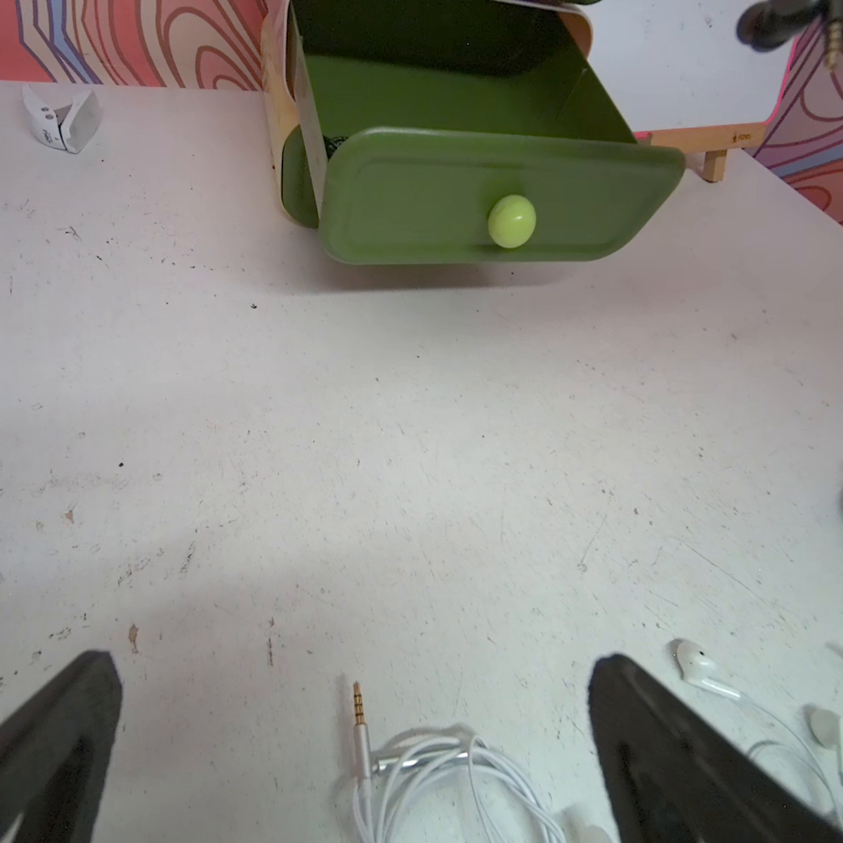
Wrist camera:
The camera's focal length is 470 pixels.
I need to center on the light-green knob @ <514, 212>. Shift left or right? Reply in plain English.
Looks like right.
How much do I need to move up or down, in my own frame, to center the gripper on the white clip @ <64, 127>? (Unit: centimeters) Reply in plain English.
Should be 11 cm up.
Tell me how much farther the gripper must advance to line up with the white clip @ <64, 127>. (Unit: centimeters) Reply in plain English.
Still 35 cm.
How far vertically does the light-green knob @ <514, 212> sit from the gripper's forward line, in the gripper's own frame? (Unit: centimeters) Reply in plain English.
You need 7 cm up.
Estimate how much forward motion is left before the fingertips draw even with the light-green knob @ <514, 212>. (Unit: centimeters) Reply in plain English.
Still 19 cm.
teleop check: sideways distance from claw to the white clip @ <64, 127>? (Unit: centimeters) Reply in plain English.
23 cm to the left or so.
